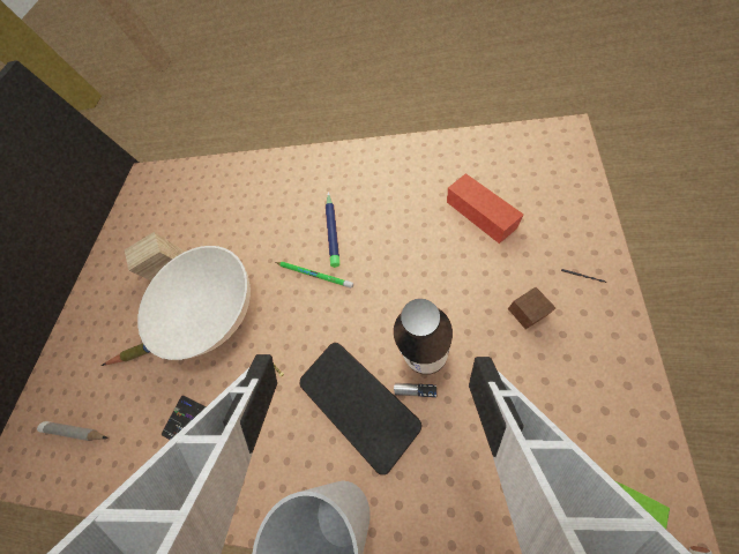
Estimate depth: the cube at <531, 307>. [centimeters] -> 34.7
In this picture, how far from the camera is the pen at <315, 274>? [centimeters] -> 44.9
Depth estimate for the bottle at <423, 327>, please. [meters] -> 0.230
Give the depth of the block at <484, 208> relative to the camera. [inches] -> 16.1
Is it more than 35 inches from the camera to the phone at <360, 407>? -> No.
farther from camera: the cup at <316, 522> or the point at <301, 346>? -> point at <301, 346>
